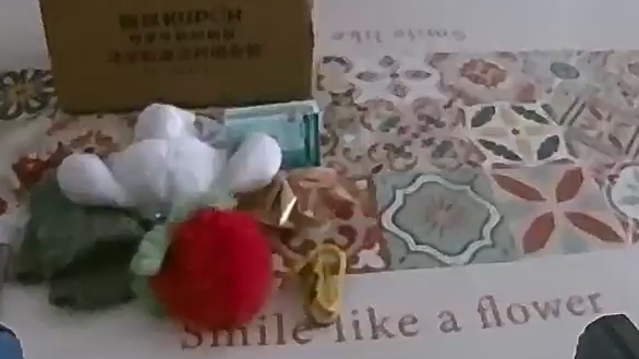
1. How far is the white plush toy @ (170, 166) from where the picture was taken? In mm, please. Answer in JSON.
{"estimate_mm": 451}
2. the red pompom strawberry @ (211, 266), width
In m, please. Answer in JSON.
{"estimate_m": 0.063}
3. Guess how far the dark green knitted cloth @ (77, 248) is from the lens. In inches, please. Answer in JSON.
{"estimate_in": 16.3}
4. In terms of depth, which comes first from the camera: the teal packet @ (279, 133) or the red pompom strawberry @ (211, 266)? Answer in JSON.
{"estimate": "red pompom strawberry"}
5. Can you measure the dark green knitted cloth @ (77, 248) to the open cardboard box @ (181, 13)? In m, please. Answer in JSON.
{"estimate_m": 0.219}
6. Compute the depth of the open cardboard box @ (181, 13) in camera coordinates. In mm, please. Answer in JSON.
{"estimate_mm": 541}
